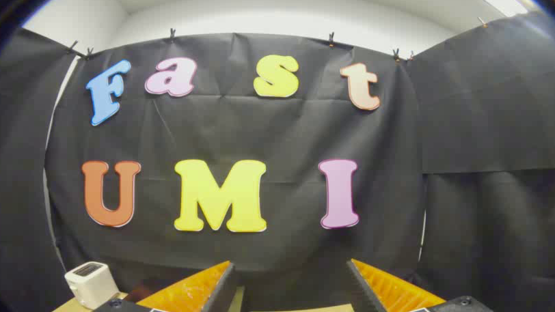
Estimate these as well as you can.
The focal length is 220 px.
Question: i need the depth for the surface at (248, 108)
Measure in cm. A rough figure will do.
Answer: approximately 86 cm

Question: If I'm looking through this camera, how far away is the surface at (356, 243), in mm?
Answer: approximately 780 mm

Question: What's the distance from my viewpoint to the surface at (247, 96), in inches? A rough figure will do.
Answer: approximately 34 in

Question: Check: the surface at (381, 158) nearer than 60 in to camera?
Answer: yes

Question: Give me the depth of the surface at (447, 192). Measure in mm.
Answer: approximately 722 mm

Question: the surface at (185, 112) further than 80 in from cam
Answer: no

